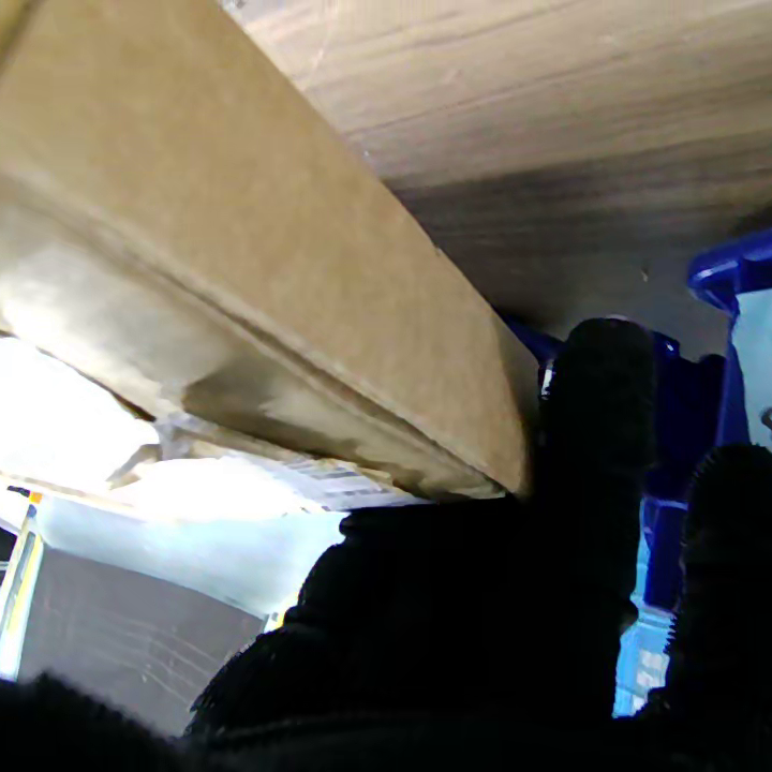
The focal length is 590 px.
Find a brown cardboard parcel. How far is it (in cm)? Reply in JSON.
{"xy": [122, 207], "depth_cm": 5.1}
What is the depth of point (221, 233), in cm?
5.9
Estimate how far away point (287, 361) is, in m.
0.068
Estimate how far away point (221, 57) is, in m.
0.062
